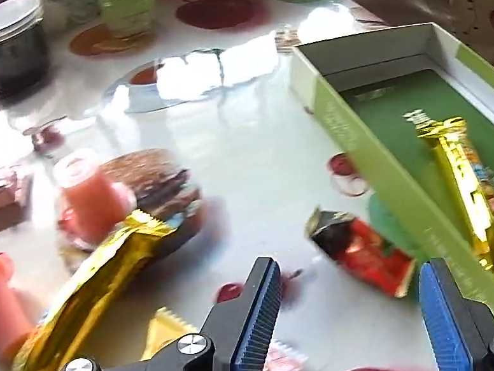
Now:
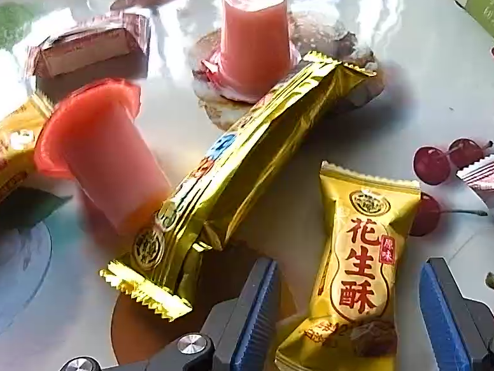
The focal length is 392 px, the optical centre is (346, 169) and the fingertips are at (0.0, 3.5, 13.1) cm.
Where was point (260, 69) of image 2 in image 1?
[98, 223]
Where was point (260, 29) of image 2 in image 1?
[85, 195]
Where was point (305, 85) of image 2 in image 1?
[108, 253]
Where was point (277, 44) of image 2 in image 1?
[107, 201]
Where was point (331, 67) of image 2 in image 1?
[126, 236]
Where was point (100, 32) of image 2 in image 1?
out of view
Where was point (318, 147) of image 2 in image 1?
[135, 294]
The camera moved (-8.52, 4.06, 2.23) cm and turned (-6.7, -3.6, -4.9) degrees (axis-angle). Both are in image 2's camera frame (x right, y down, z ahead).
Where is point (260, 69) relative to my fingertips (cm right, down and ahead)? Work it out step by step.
Match in image 1: (98, 223)
Lens distortion: too large to triangulate
Estimated depth ≈ 16.1 cm
Right of the camera ≈ -3.7 cm
Down from the camera ≈ -4.2 cm
Offset = (right, down, depth) - fingertips = (-3.7, -4.2, 16.1) - (0.0, 3.5, 13.1) = (-3.7, -7.7, 3.0) cm
Would closing now pinch that exact spot? no
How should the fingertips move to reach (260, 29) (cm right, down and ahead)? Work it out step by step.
Match in image 1: (85, 195)
Lens distortion: too large to triangulate
Estimated depth ≈ 14.8 cm
Right of the camera ≈ -3.5 cm
Down from the camera ≈ -5.6 cm
Offset = (right, down, depth) - fingertips = (-3.5, -5.6, 14.8) - (0.0, 3.5, 13.1) = (-3.5, -9.1, 1.7) cm
Would closing now pinch that exact spot? no
